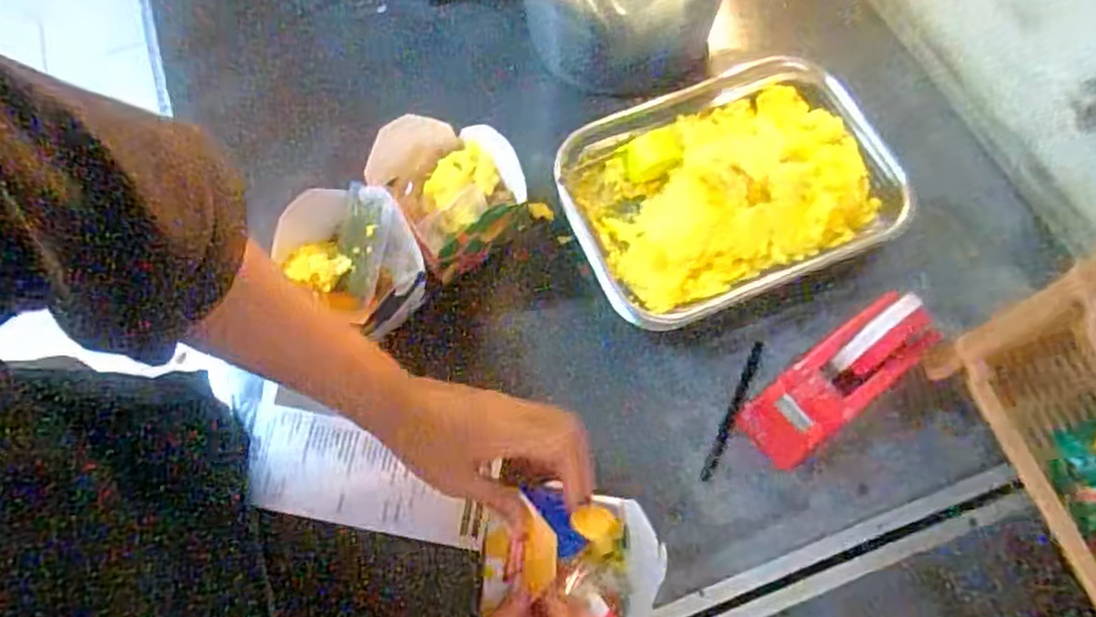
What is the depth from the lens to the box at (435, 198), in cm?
68.3
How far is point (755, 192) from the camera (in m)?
0.652
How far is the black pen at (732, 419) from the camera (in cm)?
62.4
